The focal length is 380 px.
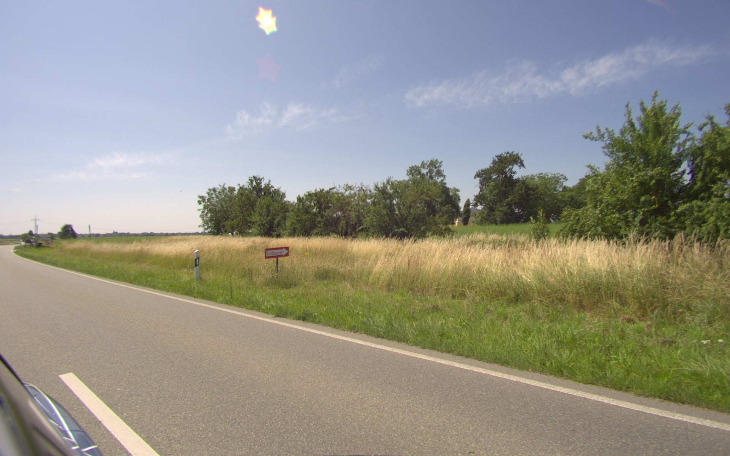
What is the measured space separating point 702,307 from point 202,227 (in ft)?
181

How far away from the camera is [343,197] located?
2773 centimetres

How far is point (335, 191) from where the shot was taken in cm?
2989

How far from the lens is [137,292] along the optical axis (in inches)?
414

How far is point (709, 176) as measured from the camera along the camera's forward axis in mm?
10873

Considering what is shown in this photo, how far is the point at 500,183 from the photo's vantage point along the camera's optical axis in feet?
192

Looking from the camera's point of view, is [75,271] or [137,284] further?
[75,271]

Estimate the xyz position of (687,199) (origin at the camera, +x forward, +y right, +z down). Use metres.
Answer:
(11.19, 9.69, -0.78)

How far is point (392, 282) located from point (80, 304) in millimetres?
7297

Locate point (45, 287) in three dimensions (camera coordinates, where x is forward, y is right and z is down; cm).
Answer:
(1180, -975, 182)

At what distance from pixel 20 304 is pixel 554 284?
11463 mm

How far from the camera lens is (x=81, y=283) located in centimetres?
1274

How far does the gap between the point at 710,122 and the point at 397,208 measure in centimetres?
1619

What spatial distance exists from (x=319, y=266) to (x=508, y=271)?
7.09 m

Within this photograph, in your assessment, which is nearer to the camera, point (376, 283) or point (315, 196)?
point (376, 283)

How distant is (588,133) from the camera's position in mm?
13004

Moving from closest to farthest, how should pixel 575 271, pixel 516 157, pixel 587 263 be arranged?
pixel 575 271, pixel 587 263, pixel 516 157

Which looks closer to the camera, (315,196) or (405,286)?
(405,286)

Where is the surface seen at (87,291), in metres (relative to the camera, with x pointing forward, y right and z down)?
(10.51, -7.53, 1.75)

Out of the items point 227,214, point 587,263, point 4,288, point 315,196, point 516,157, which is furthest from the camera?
point 516,157

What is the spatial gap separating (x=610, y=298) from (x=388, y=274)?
17.1ft

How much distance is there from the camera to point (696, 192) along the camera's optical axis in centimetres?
1112

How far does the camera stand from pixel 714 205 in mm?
9962
